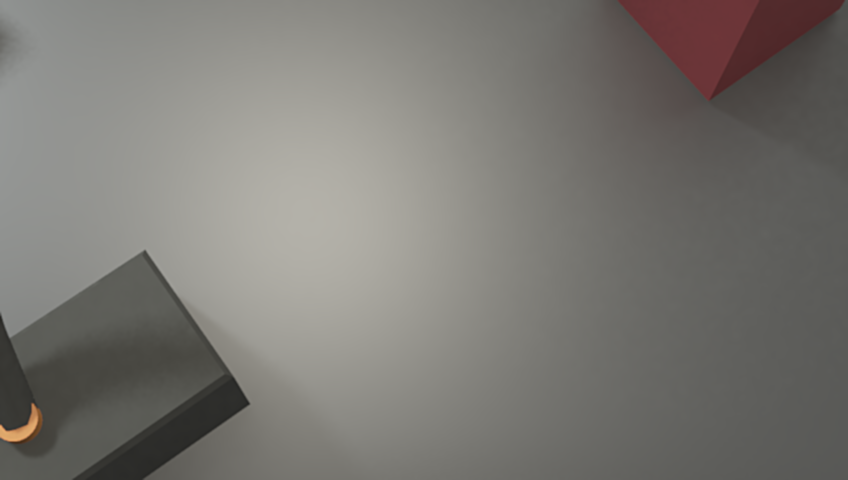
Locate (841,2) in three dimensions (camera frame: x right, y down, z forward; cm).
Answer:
(16.9, -9.6, 49.2)

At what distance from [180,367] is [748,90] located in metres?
0.25

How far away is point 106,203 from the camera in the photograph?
18.52 inches

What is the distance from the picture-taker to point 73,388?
0.40 metres

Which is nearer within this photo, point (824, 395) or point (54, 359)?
point (54, 359)

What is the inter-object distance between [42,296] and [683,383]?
242mm

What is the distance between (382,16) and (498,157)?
0.257 ft

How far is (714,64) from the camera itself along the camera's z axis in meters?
0.46

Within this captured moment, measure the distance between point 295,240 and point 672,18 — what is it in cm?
16.9

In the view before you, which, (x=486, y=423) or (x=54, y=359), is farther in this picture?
(x=486, y=423)

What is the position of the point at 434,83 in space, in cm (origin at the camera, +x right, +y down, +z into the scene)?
(0.4, -6.3, 48.9)

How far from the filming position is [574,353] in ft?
1.48

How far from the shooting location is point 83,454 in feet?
1.28

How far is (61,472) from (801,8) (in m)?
0.31

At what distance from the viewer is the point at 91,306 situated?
408 millimetres

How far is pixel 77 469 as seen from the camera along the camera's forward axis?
15.32 inches

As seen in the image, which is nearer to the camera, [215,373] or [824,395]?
[215,373]

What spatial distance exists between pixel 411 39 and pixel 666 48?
10.3 centimetres

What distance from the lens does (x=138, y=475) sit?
1.393 ft

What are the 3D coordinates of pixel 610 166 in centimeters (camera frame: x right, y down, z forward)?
(7.3, -2.9, 47.7)

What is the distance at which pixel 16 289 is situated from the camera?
18.04 inches
